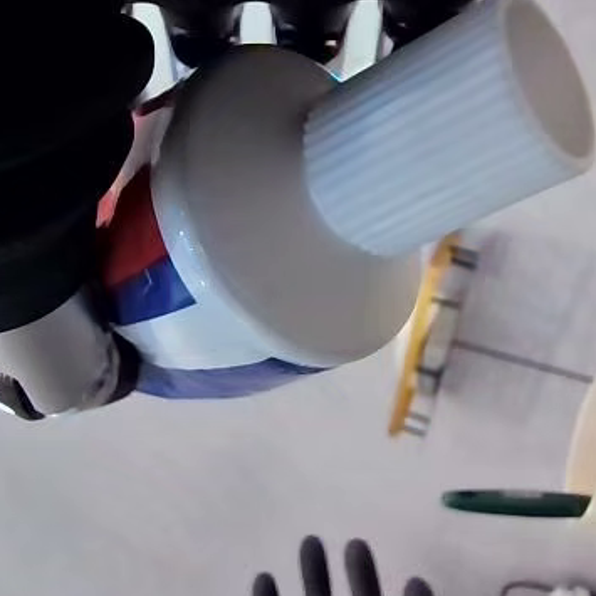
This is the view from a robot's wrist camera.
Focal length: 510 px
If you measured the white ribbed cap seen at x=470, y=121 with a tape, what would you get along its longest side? around 4.6 centimeters
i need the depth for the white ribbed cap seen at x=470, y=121 around 7.0 centimeters
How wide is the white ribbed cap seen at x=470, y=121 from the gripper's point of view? around 2.9 centimeters
